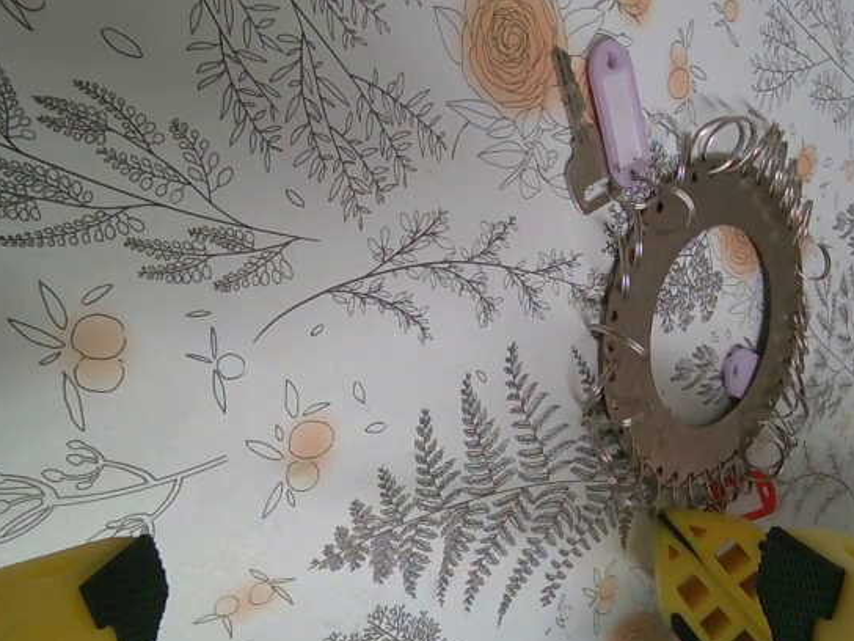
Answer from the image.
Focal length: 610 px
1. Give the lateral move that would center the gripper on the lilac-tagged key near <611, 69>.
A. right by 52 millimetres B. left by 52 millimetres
A
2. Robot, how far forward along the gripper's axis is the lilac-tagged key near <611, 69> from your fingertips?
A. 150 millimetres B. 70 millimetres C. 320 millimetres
A
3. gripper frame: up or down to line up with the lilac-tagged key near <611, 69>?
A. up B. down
A
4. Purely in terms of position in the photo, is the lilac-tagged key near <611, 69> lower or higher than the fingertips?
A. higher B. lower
A
